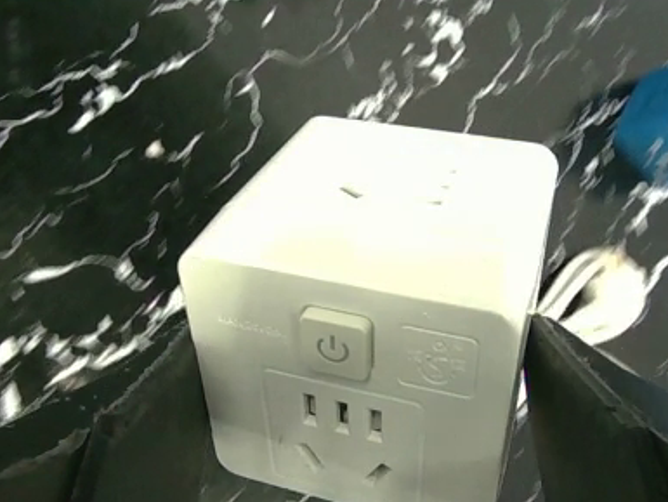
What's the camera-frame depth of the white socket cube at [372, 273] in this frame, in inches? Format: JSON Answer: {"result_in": 4.2}
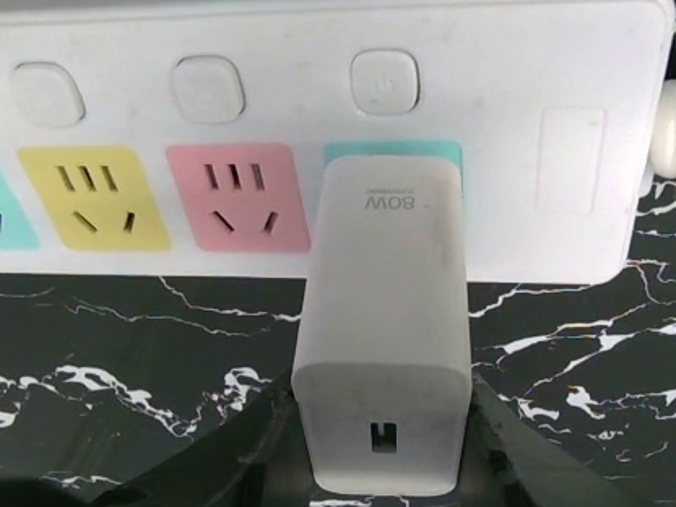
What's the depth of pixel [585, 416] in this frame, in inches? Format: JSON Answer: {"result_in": 9.7}
